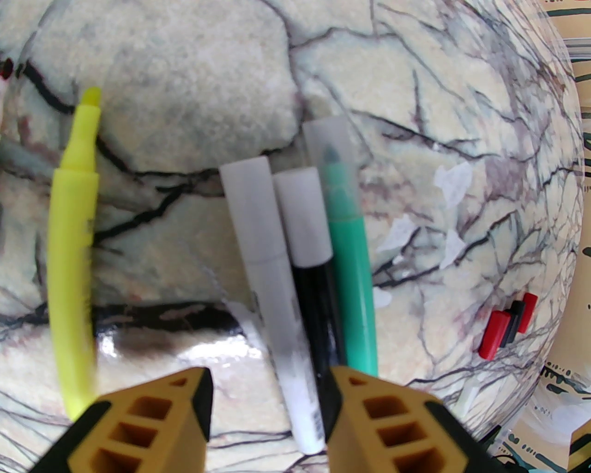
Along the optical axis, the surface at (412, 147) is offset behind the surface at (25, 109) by 5.4 cm.
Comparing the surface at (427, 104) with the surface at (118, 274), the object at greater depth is the surface at (427, 104).
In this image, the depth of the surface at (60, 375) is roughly 7.7 cm.
